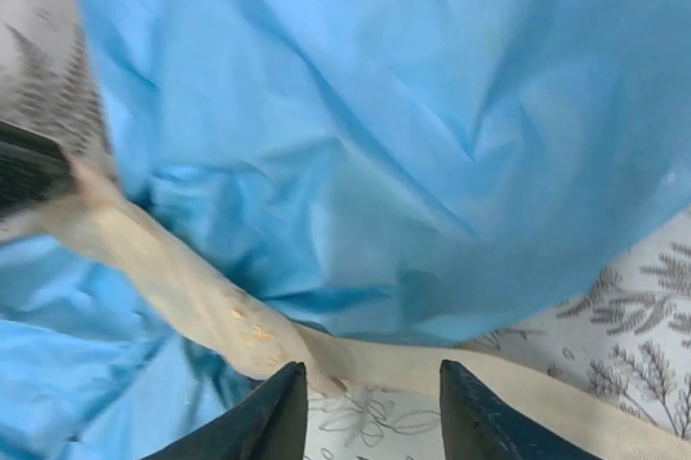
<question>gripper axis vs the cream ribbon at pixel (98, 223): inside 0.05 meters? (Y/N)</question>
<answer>N</answer>
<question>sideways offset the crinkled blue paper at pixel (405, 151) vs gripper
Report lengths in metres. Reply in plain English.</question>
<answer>The off-center distance of the crinkled blue paper at pixel (405, 151) from the gripper centerline is 0.009 meters right.</answer>
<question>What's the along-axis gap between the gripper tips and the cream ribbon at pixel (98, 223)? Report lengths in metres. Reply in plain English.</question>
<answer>The forward offset of the cream ribbon at pixel (98, 223) from the gripper's fingertips along the gripper's pointing direction is 0.060 meters.</answer>
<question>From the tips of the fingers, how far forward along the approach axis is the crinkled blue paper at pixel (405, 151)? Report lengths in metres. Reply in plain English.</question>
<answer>To be level with the crinkled blue paper at pixel (405, 151), the gripper must still advance 0.047 meters.</answer>
